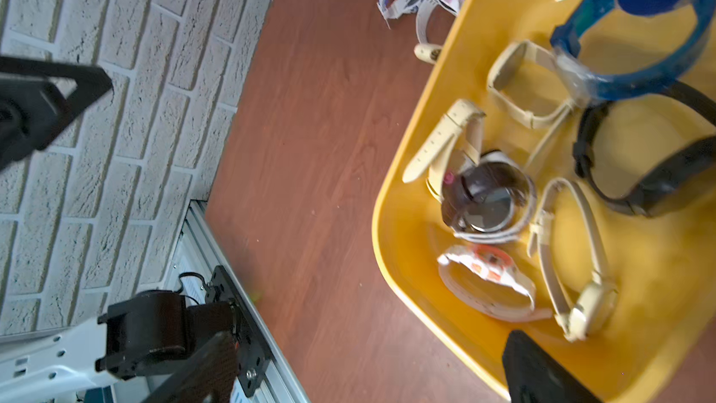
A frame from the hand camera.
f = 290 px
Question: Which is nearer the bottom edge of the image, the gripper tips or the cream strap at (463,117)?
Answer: the gripper tips

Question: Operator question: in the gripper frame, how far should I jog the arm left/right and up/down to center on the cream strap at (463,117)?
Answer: 0.05 m to the right and 0.04 m up

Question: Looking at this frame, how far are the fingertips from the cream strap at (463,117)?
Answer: approx 0.14 m

